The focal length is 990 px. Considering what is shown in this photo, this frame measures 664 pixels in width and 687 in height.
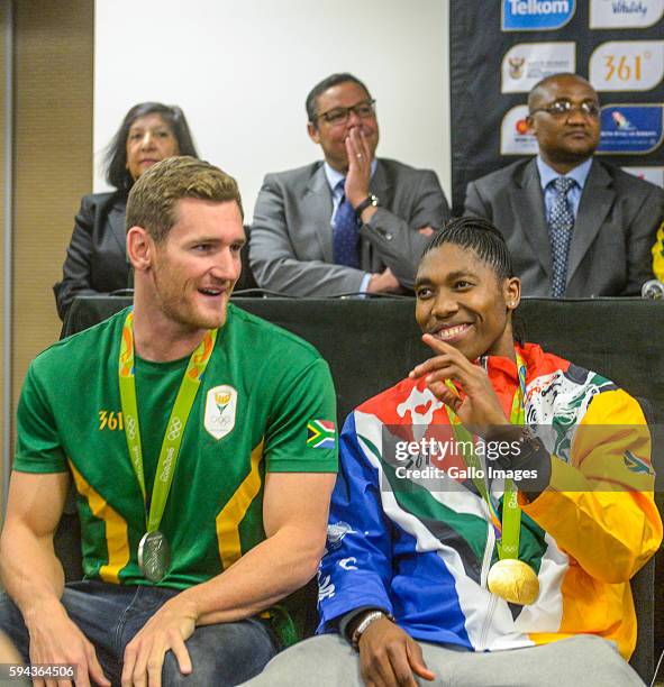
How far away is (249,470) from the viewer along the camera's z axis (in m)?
1.75

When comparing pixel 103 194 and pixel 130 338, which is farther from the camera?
pixel 103 194

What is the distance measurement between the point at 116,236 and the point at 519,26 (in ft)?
6.09

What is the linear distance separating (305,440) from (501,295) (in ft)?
1.61

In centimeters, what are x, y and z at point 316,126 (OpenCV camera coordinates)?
(-6, -82, 376)

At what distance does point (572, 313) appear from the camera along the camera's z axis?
2.07 meters

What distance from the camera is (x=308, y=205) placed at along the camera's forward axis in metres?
3.67

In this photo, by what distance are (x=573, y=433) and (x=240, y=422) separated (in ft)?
1.88

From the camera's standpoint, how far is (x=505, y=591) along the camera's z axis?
1.60 meters

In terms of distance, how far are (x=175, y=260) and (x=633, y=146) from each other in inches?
110

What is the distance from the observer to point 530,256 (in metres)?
3.39

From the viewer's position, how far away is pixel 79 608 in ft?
5.59

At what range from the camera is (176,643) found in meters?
1.53

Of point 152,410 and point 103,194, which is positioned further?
point 103,194

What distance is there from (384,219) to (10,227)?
208 centimetres

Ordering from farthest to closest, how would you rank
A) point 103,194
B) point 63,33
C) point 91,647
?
1. point 63,33
2. point 103,194
3. point 91,647

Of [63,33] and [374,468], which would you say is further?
[63,33]

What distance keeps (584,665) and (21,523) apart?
3.23ft

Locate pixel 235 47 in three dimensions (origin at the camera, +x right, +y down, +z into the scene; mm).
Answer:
(-428, -1313, 4402)

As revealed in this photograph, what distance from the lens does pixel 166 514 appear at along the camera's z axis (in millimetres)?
1752

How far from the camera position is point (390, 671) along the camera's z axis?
5.01ft

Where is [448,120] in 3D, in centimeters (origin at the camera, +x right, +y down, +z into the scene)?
(50, -96, 427)

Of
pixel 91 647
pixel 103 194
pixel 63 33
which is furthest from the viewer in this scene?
pixel 63 33
